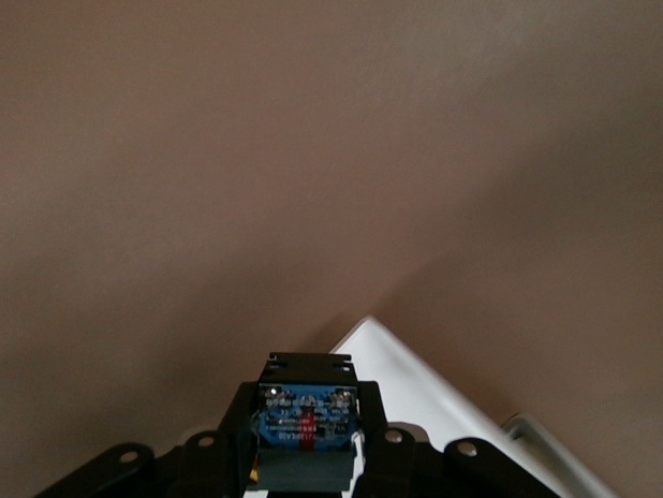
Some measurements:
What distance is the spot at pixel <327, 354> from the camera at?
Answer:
It's roughly 16.3 cm from the lens.
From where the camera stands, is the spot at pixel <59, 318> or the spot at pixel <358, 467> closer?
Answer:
The spot at pixel <358, 467> is closest.
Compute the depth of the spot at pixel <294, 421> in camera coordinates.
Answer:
It's about 13.7 cm away.
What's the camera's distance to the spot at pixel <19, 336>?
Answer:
About 34.9 cm.
